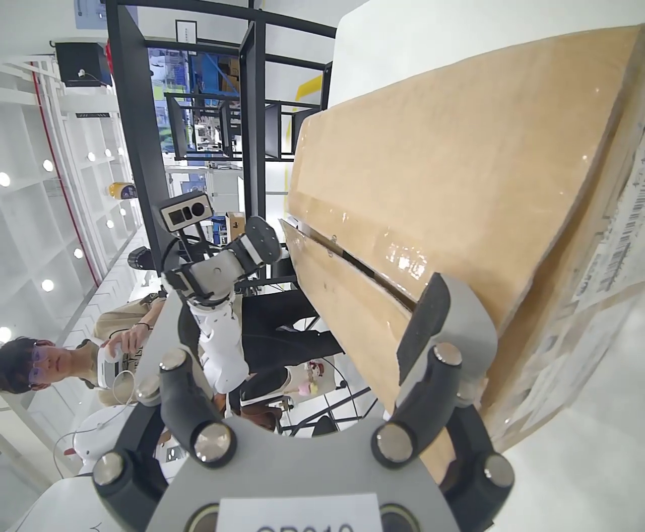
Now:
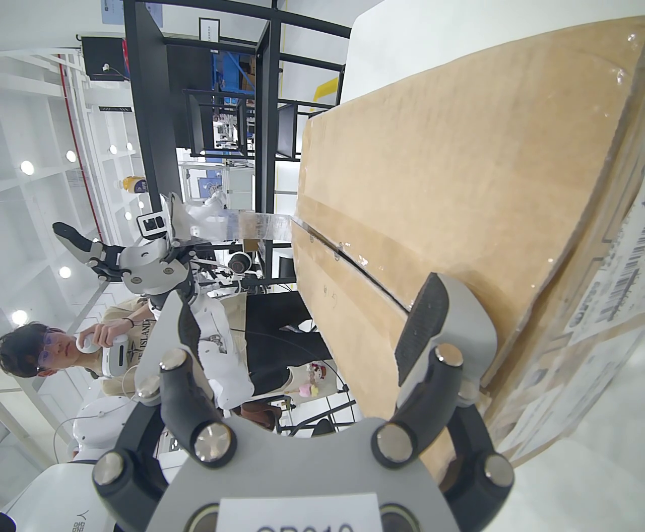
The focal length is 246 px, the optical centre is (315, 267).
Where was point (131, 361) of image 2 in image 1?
[127, 369]
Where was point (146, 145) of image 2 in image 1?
[133, 150]
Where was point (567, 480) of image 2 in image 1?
[571, 448]
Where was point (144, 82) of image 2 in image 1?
[128, 87]
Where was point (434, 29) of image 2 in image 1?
[421, 28]
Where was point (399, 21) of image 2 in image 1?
[385, 21]
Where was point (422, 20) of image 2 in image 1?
[408, 19]
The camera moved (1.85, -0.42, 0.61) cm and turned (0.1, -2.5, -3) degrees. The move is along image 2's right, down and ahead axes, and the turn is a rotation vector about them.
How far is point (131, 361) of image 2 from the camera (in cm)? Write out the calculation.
Same point in image 1: (127, 369)
Lens distortion: small
Without the rotation = (127, 369) rotated by (-0.1, 2.5, 3) degrees = (138, 357)
Shift in x = 138 − 131 = 7 px, too small to triangulate
Depth ≈ 86.1 cm
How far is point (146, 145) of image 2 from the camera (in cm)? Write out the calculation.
Same point in image 1: (133, 150)
Lens distortion: too large to triangulate
Depth ≈ 62.4 cm
